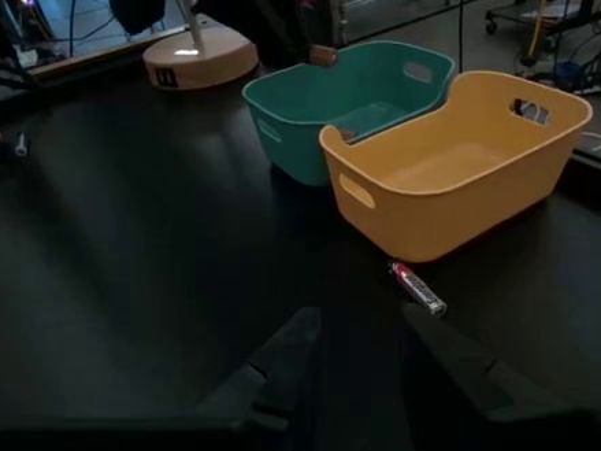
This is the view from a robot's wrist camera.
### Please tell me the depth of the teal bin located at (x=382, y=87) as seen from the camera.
approximately 41.6 cm

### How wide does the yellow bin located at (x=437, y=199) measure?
approximately 16.1 cm

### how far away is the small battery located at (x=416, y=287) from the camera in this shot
approximately 24.4 cm

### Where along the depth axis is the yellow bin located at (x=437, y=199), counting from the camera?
approximately 22.6 cm

